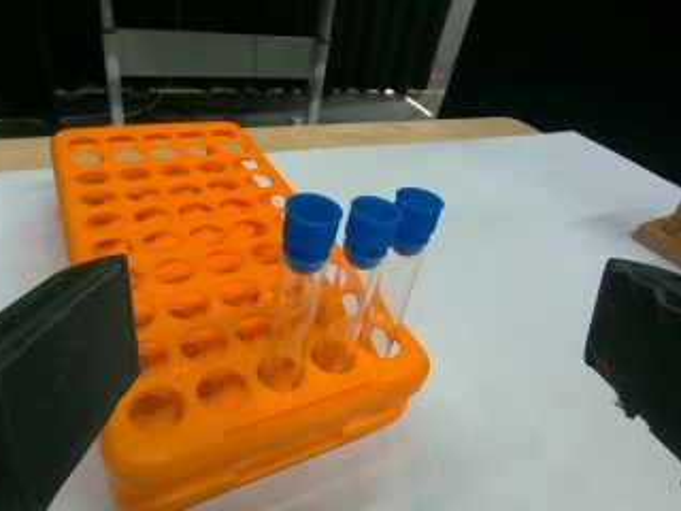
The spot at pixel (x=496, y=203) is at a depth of 422 mm.
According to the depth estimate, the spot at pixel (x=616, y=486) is 217 mm from the camera.
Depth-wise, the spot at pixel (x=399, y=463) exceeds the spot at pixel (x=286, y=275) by 65 mm.
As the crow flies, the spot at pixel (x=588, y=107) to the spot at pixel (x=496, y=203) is 975 mm.
